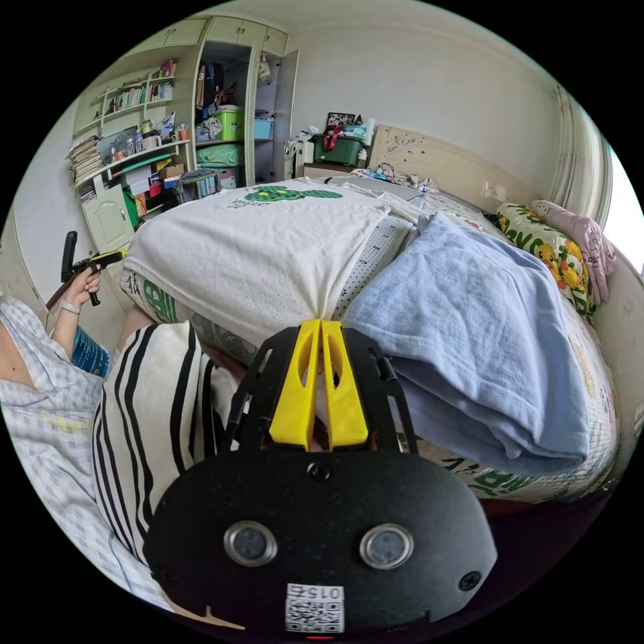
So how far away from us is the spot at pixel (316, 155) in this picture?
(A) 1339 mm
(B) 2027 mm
(B) 2027 mm
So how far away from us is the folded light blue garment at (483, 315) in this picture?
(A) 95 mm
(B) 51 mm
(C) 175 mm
(C) 175 mm
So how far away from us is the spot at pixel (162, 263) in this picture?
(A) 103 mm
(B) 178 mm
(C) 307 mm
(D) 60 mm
(C) 307 mm
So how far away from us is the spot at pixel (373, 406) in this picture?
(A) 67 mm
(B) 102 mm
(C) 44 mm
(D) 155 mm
(A) 67 mm
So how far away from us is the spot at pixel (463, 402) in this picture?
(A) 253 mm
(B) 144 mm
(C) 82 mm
(B) 144 mm
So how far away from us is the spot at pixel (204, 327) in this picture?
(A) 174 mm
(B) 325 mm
(B) 325 mm
